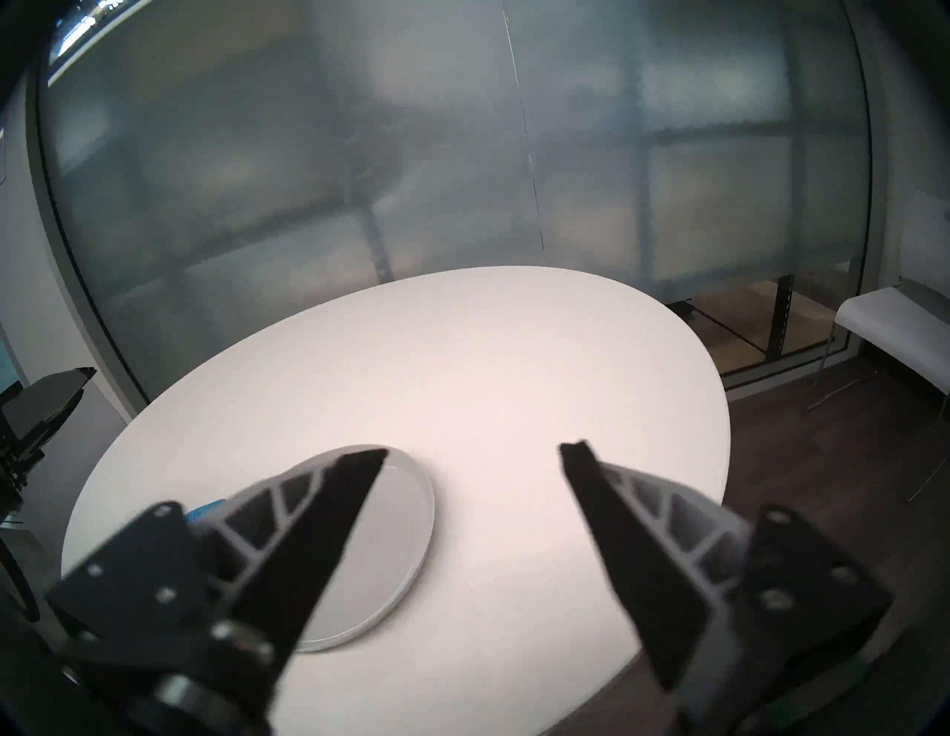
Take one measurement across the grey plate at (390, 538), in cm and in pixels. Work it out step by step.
Physical span ≈ 14.6 cm
Opposite edges: (342, 643), (421, 468)
Span in pixels = √((421 − 342)² + (643 − 468)²) = 192 px
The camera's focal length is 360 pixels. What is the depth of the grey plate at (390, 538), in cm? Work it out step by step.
Depth = focal length × physical span ÷ span in pixels = 360 × 14.6 ÷ 192 = 27.4 cm
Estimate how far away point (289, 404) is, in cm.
48.3
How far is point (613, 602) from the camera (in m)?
0.196
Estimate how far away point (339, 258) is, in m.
0.975
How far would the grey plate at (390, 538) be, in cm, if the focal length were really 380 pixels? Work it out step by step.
Depth = focal length × physical span ÷ span in pixels = 380 × 14.6 ÷ 192 = 28.9 cm
